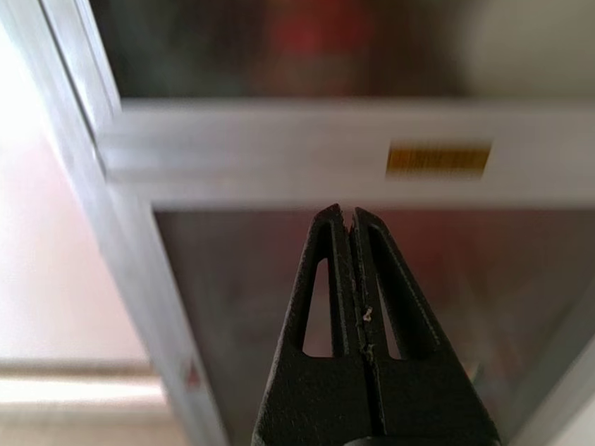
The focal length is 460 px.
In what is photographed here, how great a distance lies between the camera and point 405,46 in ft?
1.15

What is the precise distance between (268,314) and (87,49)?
36.2 cm

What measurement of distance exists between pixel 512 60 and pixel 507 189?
0.13 meters

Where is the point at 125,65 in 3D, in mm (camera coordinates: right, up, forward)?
(-136, 124, 367)

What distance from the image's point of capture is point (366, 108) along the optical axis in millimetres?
386

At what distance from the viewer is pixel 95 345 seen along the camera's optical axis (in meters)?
1.05

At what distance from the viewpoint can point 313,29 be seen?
34.5 cm

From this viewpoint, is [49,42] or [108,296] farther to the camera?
[108,296]

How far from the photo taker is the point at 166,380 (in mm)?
705

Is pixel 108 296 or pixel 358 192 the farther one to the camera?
pixel 108 296

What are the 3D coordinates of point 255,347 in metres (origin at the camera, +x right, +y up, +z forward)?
(-0.059, -0.175, 0.641)

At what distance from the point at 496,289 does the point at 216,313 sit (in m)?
0.35

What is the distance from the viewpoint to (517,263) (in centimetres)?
51.3

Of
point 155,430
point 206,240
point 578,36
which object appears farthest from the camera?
point 155,430

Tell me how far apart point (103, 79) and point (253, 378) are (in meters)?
0.49

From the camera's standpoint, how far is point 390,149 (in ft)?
1.35

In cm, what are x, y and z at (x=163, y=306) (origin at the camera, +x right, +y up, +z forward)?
(-16.8, -10.5, 57.6)

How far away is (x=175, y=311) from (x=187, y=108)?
11.52 inches

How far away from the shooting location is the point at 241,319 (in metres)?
0.60

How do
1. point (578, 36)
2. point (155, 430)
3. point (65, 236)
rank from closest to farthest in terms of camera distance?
point (578, 36)
point (65, 236)
point (155, 430)

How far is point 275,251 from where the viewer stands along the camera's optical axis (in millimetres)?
507

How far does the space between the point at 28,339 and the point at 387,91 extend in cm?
102.1
